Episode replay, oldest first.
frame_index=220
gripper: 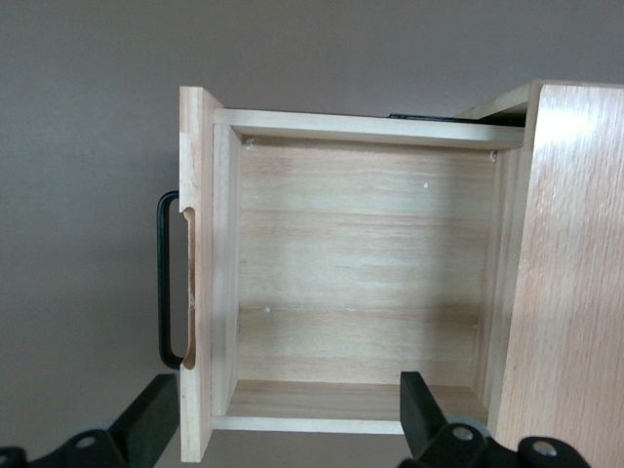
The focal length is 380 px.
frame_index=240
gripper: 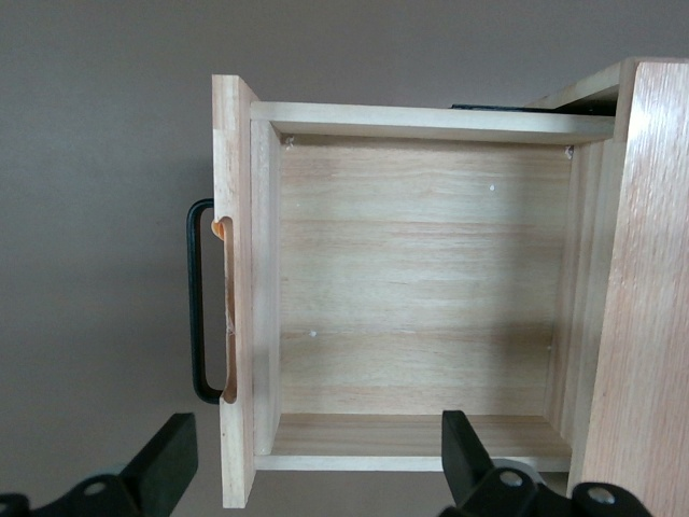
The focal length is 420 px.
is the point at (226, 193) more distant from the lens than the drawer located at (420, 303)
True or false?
false
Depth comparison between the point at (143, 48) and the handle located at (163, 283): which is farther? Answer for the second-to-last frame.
the point at (143, 48)
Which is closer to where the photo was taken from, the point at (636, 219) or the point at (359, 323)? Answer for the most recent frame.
the point at (636, 219)
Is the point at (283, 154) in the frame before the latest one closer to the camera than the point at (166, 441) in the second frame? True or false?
false
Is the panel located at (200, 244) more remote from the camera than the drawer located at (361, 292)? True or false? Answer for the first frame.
false
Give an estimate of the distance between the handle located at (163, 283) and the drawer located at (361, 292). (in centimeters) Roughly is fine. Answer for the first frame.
20 cm
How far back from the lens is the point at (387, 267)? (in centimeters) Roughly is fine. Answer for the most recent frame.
38 cm
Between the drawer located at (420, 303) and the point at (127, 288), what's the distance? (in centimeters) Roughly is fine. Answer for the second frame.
43 cm
